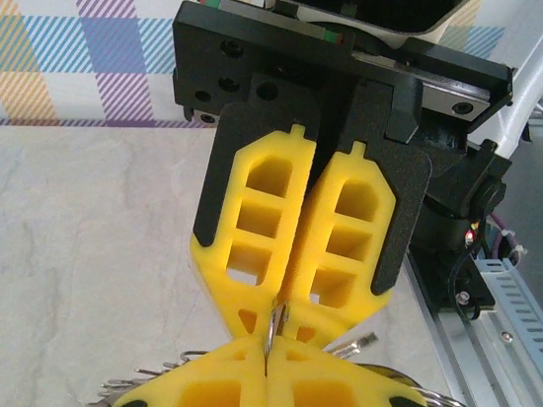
The 3D distance between the spot at (242, 364) and the marbled bench located at (71, 249) comes to 0.434 m.
The 3D distance between the spot at (175, 208) and the spot at (527, 200) comes to 0.485 m.
The 3D distance between the spot at (242, 20) and the spot at (352, 217) comes to 0.062 m.
The 3D distance between the spot at (409, 152) and the spot at (82, 333) comes to 0.367 m.
The distance from the camera to the spot at (527, 200) is 0.543 m.
The marbled bench located at (71, 249) has a depth from the camera of 0.443 m.
The spot at (242, 364) sits 0.075 m from the camera.
Of the two, the spot at (82, 333) and the spot at (409, 152), the farther is the spot at (82, 333).
